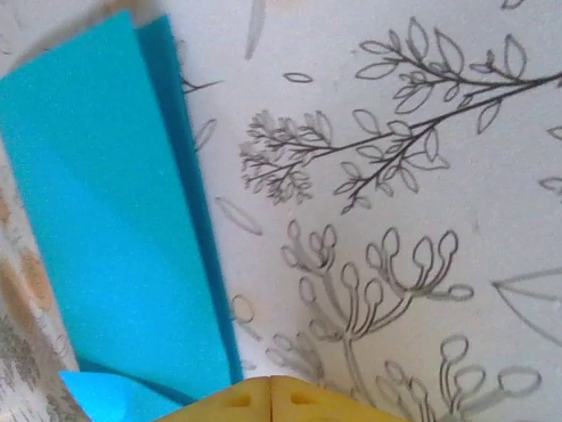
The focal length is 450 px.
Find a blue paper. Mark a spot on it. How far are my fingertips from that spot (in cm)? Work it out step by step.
Where the fingertips would meet: at (271, 398), depth ~ 9.3 cm
Blue paper: at (78, 114), depth ~ 12.0 cm
Forward = object depth - fingertip depth = 12.0 - 9.3 = 2.7 cm
Right of the fingertips ~ -5.2 cm
Down from the fingertips ~ -6.7 cm
Straight-line distance = sqrt(forward**2 + right**2 + down**2) = sqrt(2.7**2 + (-5.2)**2 + (-6.7)**2) = 8.9 cm
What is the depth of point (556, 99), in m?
0.053
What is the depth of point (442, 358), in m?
0.073
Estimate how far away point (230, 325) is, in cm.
10.9
